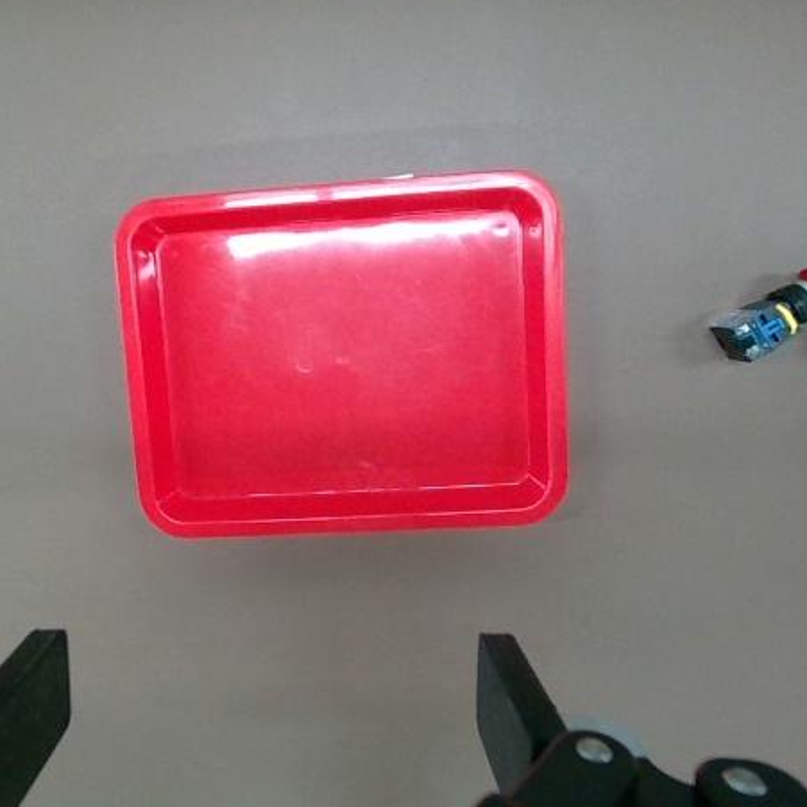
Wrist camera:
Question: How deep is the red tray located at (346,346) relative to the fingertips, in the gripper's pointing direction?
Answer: Approx. 38.9 centimeters.

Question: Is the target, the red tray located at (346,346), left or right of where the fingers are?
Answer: Right.

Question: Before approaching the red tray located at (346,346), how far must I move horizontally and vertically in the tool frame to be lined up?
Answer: Right by 3.1 centimeters / up by 5.9 centimeters.

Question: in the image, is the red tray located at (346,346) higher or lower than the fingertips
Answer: Higher.

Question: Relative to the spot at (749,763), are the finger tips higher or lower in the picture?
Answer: Higher.

